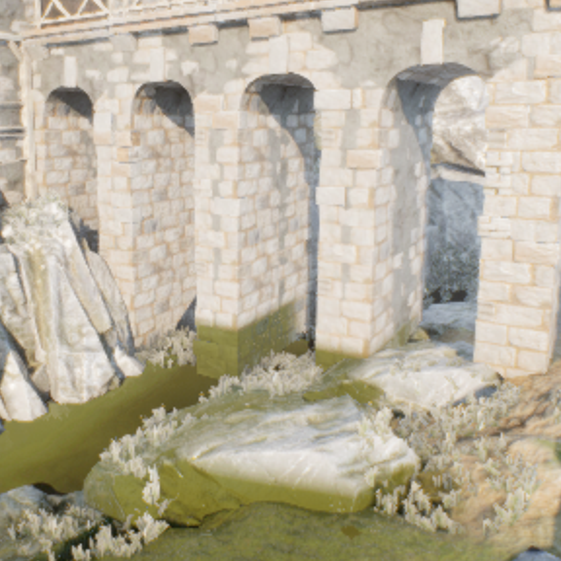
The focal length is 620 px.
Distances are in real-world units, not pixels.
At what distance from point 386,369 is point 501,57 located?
5.74 meters

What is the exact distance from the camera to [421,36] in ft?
36.3

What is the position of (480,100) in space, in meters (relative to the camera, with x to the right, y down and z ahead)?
(7.58, -7.12, 25.27)

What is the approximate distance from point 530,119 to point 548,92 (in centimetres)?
48

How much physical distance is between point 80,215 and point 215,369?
635 cm

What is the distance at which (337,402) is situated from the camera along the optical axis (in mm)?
11004

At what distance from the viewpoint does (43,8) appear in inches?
626

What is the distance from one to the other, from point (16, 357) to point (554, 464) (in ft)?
32.5

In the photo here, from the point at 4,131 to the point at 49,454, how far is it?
8533 millimetres

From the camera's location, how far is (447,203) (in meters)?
24.1

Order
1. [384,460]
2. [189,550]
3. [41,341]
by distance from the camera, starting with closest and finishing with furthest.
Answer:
[189,550] < [384,460] < [41,341]

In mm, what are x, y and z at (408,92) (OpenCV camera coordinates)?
(2510, -3861, 12939)

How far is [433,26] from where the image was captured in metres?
11.0

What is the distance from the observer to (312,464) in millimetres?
8568

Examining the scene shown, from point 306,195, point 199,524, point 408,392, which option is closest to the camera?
point 199,524

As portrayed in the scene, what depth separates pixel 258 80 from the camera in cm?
1289

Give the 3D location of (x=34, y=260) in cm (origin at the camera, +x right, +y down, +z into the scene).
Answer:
(-599, -50, 1437)

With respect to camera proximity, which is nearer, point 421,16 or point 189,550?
point 189,550

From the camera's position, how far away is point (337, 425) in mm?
9552

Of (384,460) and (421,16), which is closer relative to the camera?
(384,460)

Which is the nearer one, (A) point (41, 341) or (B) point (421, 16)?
(B) point (421, 16)

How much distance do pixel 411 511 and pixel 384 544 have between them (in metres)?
0.75

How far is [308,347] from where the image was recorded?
16.7m
